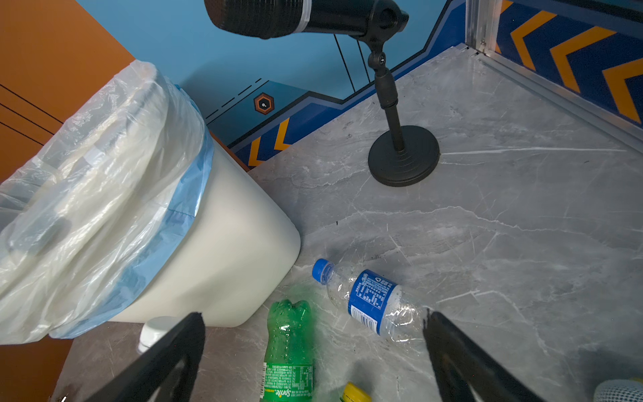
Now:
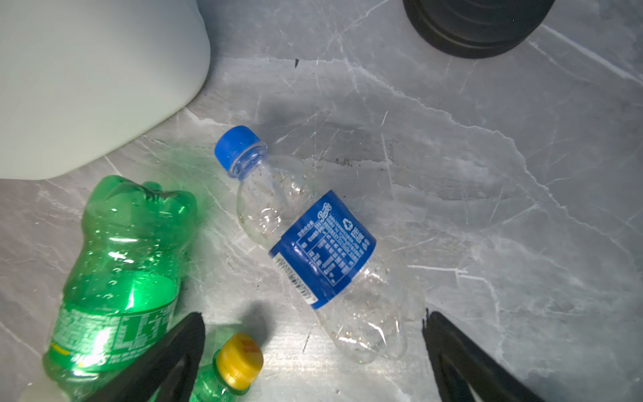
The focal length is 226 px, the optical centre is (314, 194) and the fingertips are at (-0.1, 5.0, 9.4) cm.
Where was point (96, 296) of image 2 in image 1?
[280, 356]
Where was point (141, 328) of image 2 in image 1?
[301, 376]
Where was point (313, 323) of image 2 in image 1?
[397, 365]
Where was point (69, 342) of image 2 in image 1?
[273, 384]
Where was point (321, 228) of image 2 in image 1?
[365, 284]
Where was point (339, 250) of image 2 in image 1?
[376, 291]
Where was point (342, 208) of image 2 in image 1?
[373, 274]
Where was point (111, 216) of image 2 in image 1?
[276, 318]
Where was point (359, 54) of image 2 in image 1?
[363, 206]
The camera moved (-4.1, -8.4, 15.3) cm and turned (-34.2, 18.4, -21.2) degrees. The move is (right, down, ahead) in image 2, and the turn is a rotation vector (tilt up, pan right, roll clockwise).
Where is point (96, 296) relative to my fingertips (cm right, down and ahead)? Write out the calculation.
Same point in image 1: (280, 356)
Lens distortion: small, but non-square pixels can throw off triangulation
Estimated depth ≈ 12.5 cm
Right of the camera ≈ -12.1 cm
Down from the camera ≈ 5.3 cm
Offset = (right, down, depth) - fingertips = (-12.1, 5.3, 12.5) - (-0.1, 5.0, 9.4) = (-12.0, 0.3, 3.1) cm
Would the fingertips close on that exact spot? no
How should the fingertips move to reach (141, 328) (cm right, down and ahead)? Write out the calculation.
Same point in image 1: (301, 376)
Lens distortion: small
Without the rotation = (301, 376) rotated by (34.2, -18.4, 21.2) degrees = (200, 195)
Disparity in y = 195 - 328 = -133 px
Pixels from centre = 195 - 194 = 1 px
Depth = (focal length · move down - pixels from centre · move ahead) / disparity = (226 · (-8.4) - 1 · 15.3) / (-133) = (-1898.4 - 15.3) / (-133) = -1913.7 / (-133) = 14.4 cm
Right of the camera ≈ -11.0 cm
Down from the camera ≈ 8.0 cm
Offset = (right, down, depth) - fingertips = (-11.0, 8.0, 14.4) - (-0.1, 5.0, 9.4) = (-10.9, 3.0, 5.0) cm
Would the fingertips close on that exact spot? no
